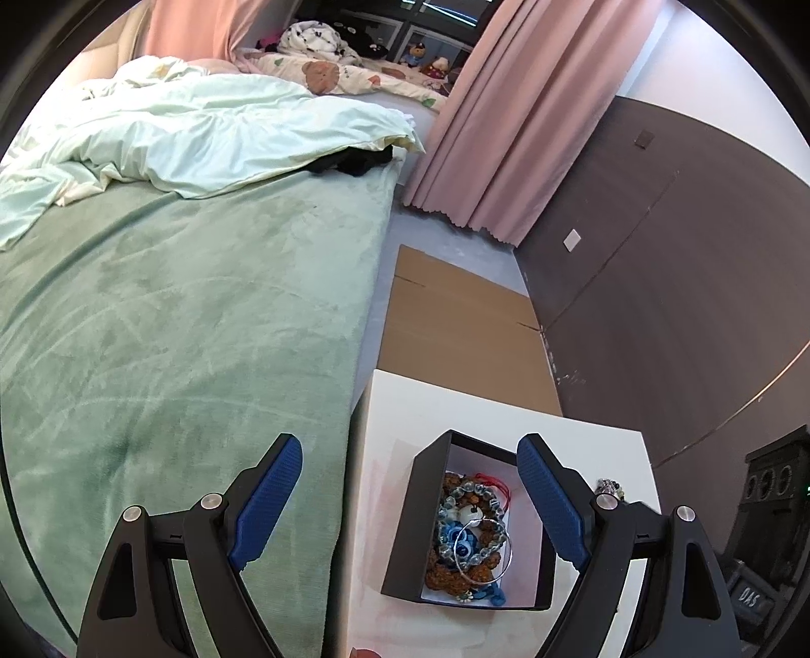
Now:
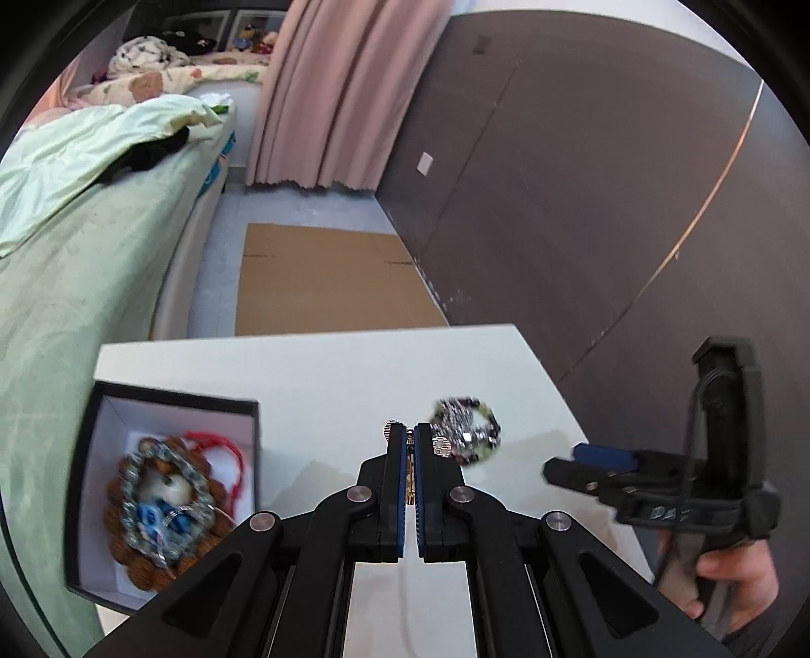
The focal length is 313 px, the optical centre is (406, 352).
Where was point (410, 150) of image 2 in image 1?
[558, 221]
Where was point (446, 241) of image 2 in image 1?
[576, 322]
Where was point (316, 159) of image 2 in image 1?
[473, 202]
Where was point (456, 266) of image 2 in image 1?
[579, 349]
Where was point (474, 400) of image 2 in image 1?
[616, 483]
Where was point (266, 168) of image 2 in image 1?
[425, 195]
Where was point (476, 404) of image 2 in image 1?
[616, 485]
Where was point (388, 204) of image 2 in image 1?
[525, 265]
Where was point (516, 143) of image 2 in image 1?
[660, 254]
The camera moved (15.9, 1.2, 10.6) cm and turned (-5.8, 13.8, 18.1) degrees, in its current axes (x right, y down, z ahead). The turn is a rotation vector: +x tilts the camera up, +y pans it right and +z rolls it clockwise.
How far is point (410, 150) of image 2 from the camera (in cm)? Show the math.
Match in image 1: (558, 221)
Lens distortion: too large to triangulate
Estimated depth: about 123.7 cm
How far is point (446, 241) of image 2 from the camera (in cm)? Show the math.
Match in image 1: (576, 322)
Lens distortion: too large to triangulate
Estimated depth: about 106.6 cm
